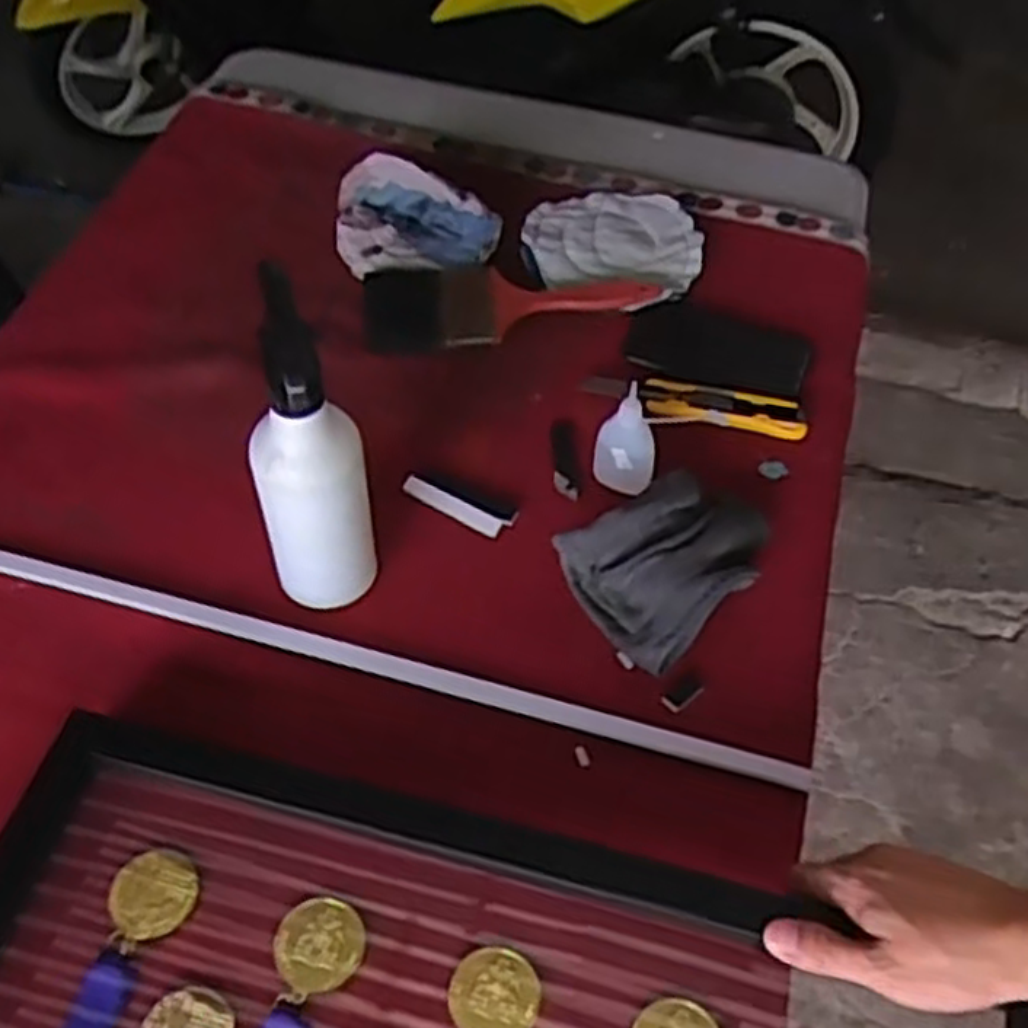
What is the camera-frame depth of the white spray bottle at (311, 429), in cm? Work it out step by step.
Edge pixels: (266, 261), (335, 609)
Real span across the view ≈ 22.1 cm
Span in pixels = √((335 - 266)² + (609 - 261)²) = 355 px
Focal length ≈ 1010 px
Distance = focal length · real span / span in pixels = 1010 · 22.1 / 355 = 62.9 cm
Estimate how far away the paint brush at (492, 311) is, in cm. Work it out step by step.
Edge pixels: (363, 311), (662, 296)
Real span across the view ≈ 26.4 cm
Span in pixels = √((662 - 363)² + (311 - 296)²) = 299 px
Distance = focal length · real span / span in pixels = 1010 · 26.4 / 299 = 89.2 cm
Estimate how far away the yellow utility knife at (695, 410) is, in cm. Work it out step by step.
Edge pixels: (585, 391), (804, 419)
Real span across the view ≈ 17.8 cm
Span in pixels = √((804 - 585)² + (419 - 391)²) = 221 px
Distance = focal length · real span / span in pixels = 1010 · 17.8 / 221 = 81.3 cm
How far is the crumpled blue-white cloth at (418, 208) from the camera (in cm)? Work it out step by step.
Edge pixels: (335, 222), (502, 222)
Real span across the view ≈ 14.9 cm
Span in pixels = 502 - 335 = 167 px
Distance = focal length · real span / span in pixels = 1010 · 14.9 / 167 = 90.1 cm
